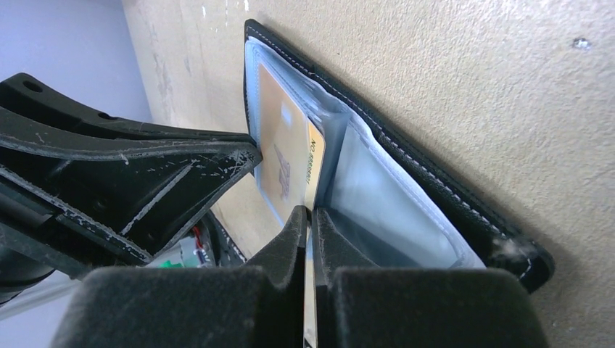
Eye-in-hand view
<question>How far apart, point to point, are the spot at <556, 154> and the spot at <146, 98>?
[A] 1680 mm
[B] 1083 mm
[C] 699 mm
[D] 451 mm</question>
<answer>C</answer>
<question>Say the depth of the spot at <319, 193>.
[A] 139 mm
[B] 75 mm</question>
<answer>A</answer>
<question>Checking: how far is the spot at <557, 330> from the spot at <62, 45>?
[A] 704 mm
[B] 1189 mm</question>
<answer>A</answer>
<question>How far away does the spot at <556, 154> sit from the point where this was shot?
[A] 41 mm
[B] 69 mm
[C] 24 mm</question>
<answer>B</answer>
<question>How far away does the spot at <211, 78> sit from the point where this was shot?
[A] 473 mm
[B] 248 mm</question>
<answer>B</answer>
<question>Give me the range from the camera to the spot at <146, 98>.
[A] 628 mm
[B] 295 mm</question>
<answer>A</answer>
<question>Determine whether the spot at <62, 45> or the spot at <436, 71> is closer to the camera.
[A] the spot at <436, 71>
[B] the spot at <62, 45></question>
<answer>A</answer>
